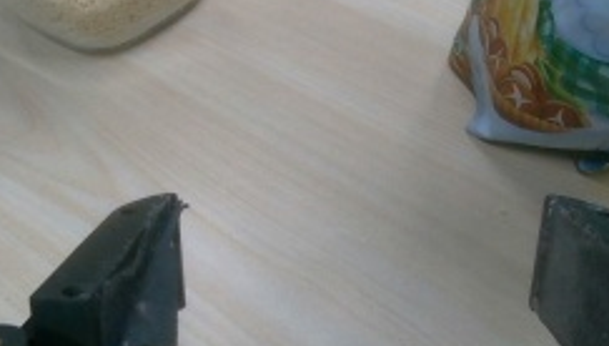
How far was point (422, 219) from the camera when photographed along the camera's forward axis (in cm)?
16.9

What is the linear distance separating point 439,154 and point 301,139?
0.047 meters

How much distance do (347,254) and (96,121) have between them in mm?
106

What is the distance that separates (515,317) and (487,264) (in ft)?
0.056

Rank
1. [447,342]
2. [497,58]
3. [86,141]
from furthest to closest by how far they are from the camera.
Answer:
[86,141] > [497,58] > [447,342]

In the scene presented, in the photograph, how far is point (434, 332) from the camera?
0.479 ft

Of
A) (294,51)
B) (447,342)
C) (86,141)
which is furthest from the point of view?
(294,51)

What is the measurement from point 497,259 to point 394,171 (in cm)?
4.3

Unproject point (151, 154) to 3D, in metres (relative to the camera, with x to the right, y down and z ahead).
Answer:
(-0.053, -0.006, 0.189)

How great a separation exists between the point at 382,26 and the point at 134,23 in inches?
3.97

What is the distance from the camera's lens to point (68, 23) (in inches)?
8.36

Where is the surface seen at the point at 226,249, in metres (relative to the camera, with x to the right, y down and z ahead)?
(-0.023, 0.023, 0.164)

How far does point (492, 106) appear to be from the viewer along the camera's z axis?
0.175 meters

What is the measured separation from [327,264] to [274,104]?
70 millimetres

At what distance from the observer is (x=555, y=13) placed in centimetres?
14.4

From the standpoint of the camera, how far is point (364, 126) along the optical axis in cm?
19.4

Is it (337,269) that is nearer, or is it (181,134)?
(337,269)

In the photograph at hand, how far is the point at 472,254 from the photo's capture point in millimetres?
160

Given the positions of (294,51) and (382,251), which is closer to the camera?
(382,251)

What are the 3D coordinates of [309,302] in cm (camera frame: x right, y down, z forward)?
(0.1, 3.7, 15.3)

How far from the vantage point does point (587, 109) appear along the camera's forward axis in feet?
0.479

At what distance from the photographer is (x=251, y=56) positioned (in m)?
0.220
